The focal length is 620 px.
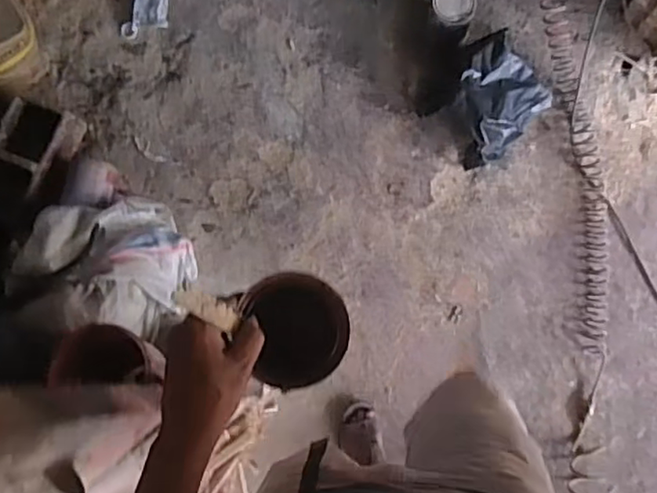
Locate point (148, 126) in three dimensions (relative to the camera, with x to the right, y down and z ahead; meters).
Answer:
(-0.481, -0.321, 1.661)

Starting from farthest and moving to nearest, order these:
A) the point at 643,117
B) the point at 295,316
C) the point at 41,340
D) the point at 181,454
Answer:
the point at 643,117 → the point at 41,340 → the point at 295,316 → the point at 181,454

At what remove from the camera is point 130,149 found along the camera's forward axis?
1.641 metres

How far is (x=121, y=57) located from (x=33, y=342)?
2.612 ft

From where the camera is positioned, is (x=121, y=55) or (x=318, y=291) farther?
(x=121, y=55)

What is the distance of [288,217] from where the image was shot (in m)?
1.593

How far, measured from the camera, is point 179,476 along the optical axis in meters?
0.489

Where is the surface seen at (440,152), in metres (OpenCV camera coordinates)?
(0.292, -0.246, 1.606)

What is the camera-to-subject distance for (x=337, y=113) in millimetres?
1644

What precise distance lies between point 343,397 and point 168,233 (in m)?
0.592

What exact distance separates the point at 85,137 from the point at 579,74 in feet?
4.296

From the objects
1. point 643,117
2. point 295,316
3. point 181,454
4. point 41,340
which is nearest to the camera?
point 181,454

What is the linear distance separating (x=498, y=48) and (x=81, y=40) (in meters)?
1.122

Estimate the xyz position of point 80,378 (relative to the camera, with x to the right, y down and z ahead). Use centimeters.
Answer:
(-43.1, 23.0, 108.0)

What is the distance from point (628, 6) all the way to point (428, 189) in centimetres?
72.6

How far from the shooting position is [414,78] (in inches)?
63.90

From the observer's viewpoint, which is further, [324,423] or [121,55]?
[121,55]

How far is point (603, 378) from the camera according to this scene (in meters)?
1.525

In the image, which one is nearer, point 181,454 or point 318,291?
point 181,454

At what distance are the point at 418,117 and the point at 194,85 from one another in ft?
2.003

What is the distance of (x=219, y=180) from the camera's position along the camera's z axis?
1617mm

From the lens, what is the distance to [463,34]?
5.319ft

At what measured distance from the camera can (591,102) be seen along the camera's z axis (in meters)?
1.636
